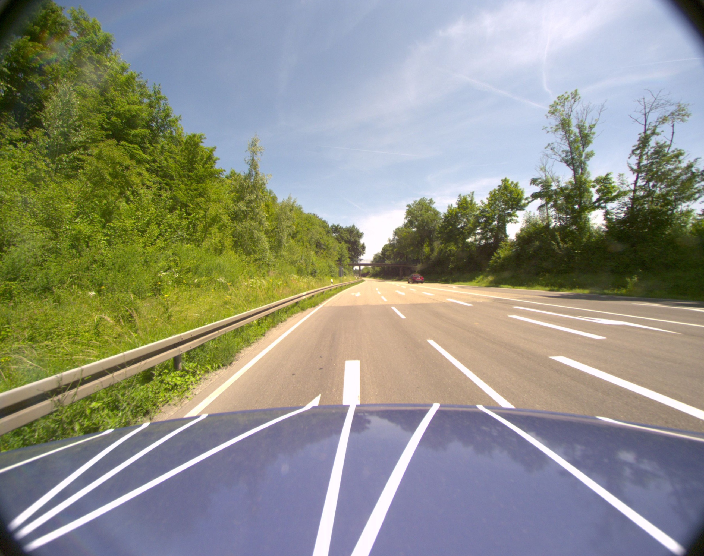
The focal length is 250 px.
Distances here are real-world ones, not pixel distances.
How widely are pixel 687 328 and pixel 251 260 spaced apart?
21.2 meters

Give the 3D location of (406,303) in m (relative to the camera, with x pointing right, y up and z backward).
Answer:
(2.91, -1.27, -13.63)

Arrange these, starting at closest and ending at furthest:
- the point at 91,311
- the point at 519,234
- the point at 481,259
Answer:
the point at 91,311 → the point at 519,234 → the point at 481,259

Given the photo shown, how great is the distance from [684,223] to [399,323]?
21.2 m

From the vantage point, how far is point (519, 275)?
92.5 feet

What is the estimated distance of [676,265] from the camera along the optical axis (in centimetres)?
1546

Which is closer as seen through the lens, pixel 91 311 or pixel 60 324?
pixel 60 324

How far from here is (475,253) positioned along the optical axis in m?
40.3

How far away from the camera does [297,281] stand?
2700cm

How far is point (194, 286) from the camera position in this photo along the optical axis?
1094 centimetres

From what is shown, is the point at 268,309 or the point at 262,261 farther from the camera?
the point at 262,261

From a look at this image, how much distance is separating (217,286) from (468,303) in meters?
12.6

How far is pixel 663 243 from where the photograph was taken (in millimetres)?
16085

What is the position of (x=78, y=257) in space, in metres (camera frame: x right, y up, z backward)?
(-8.08, 0.69, -7.27)

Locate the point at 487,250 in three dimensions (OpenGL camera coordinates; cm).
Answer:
(2049, 454, -3790)

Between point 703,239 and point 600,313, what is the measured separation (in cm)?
1264

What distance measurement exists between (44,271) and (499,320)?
13503 millimetres

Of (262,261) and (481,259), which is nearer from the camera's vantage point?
(262,261)

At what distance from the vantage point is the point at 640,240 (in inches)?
689

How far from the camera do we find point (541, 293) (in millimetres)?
18160

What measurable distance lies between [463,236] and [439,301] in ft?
99.9

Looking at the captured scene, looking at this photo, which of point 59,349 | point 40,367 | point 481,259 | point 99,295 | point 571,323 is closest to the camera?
point 40,367

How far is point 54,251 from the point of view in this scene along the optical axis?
663 centimetres
